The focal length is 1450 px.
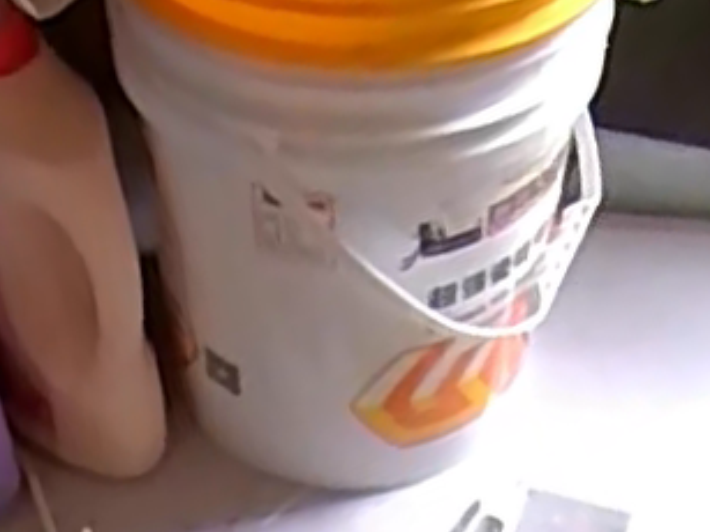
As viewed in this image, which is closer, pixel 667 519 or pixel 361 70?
pixel 361 70

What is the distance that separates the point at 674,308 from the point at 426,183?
0.370 meters

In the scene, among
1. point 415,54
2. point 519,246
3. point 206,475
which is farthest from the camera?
point 206,475

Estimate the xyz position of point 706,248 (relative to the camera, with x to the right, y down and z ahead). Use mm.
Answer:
(280, -15, 1184)

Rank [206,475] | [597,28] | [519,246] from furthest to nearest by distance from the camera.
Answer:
[206,475] > [519,246] > [597,28]

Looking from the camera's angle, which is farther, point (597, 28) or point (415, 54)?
point (597, 28)

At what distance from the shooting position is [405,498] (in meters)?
1.011

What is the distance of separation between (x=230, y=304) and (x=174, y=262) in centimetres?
5.0

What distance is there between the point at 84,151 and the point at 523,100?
27.0cm

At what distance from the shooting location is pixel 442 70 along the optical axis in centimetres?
76.5

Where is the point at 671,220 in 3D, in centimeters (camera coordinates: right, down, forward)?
(25.6, -3.7, 119.8)

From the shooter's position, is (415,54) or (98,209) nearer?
(415,54)

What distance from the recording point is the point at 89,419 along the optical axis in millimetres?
978

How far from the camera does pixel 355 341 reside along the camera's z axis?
91.4cm

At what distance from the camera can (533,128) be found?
32.81 inches

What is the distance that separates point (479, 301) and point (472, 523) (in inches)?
5.92

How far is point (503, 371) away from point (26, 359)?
1.077ft

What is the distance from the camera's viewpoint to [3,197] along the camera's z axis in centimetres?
89.0

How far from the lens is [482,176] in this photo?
84.0cm

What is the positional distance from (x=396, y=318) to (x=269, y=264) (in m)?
0.085

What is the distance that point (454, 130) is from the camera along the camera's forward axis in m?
0.800

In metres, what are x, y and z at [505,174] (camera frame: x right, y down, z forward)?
(0.087, -0.053, 0.853)

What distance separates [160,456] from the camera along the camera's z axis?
1.039 m
